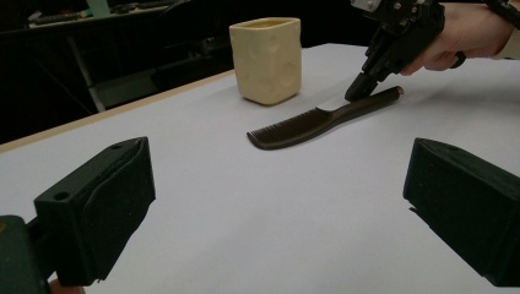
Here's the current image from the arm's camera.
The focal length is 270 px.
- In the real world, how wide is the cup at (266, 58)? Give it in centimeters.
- Roughly 10 cm.
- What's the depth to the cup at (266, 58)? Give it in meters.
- That's 0.36 m.
